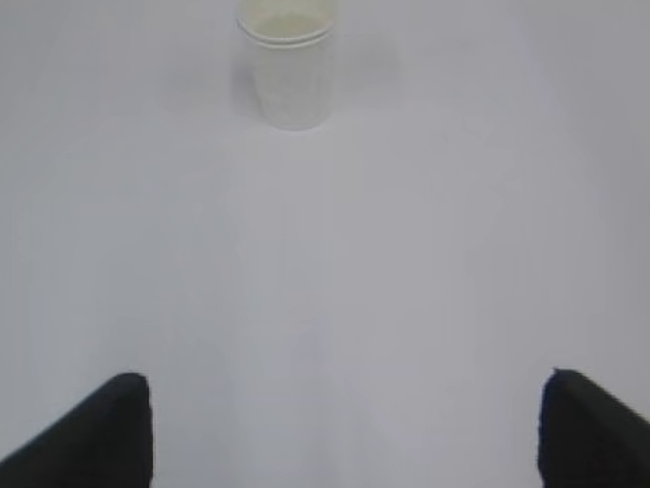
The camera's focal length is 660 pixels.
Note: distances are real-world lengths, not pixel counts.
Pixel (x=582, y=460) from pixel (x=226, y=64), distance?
Roughly 471 millimetres.
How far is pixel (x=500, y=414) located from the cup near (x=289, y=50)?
roughly 240 millimetres
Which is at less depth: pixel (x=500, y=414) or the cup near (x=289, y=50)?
Closer: pixel (x=500, y=414)
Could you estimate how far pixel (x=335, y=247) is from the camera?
Pixel (x=335, y=247) sits about 417 millimetres away.
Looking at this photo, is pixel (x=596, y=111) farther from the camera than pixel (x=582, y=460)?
yes
